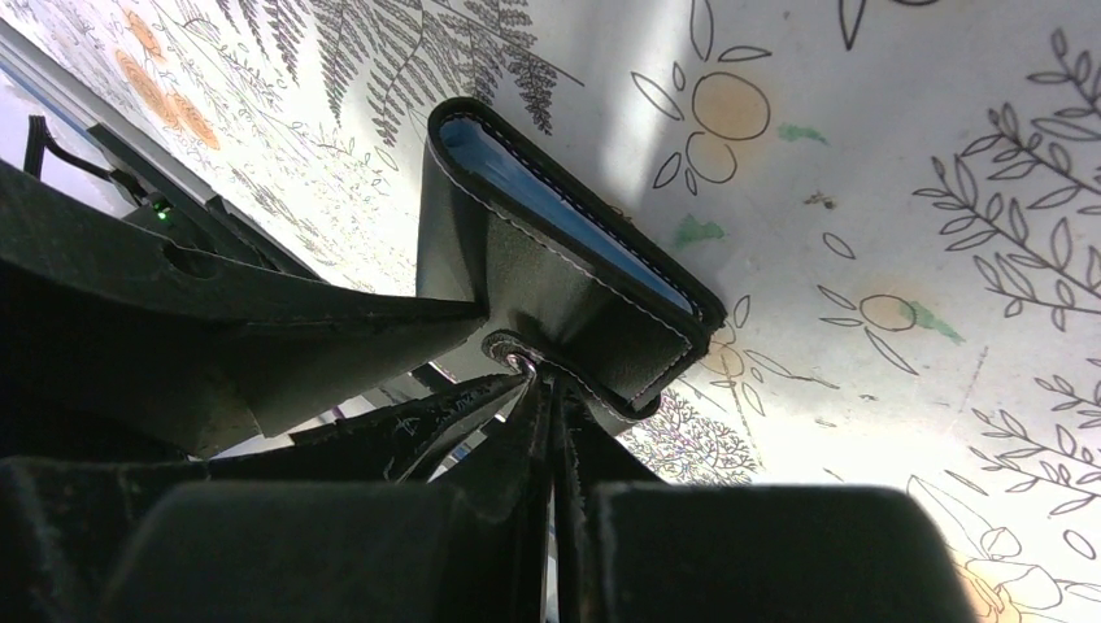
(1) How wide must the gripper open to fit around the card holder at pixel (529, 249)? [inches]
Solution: 2.8 inches.
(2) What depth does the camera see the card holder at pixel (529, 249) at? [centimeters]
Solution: 11.9 centimeters.
